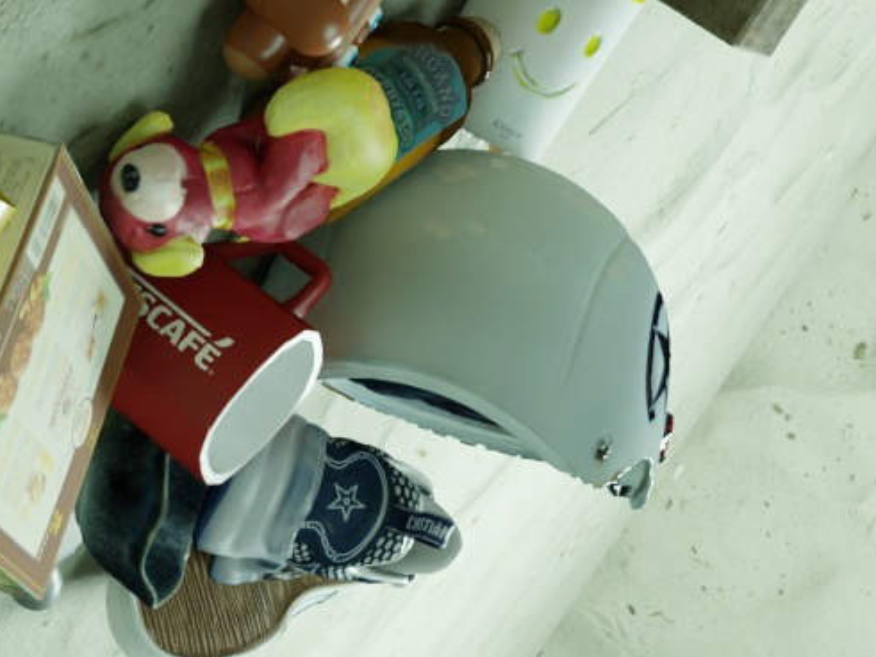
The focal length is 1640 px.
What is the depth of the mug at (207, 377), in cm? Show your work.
Opposite edges: (221, 243), (221, 483)
True size across the view ≈ 11.2 cm
Apparent size = 483 - 243 = 240 px
Depth = focal length · true size / apparent size = 1640 · 11.2 / 240 = 76.5 cm
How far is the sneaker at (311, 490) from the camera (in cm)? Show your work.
Opposite edges: (193, 533), (458, 531)
True size across the view ≈ 14.6 cm
Apparent size = √((458 - 193)² + (533 - 531)²) = 265 px
Depth = focal length · true size / apparent size = 1640 · 14.6 / 265 = 90.4 cm
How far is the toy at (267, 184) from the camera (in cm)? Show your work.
Opposite edges: (103, 214), (393, 122)
True size across the view ≈ 13.1 cm
Apparent size = √((393 - 103)² + (214 - 122)²) = 304 px
Depth = focal length · true size / apparent size = 1640 · 13.1 / 304 = 70.7 cm
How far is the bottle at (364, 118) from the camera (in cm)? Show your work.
Opposite edges: (271, 139), (484, 24)
True size across the view ≈ 12.0 cm
Apparent size = √((484 - 271)² + (139 - 24)²) = 242 px
Depth = focal length · true size / apparent size = 1640 · 12.0 / 242 = 81.3 cm
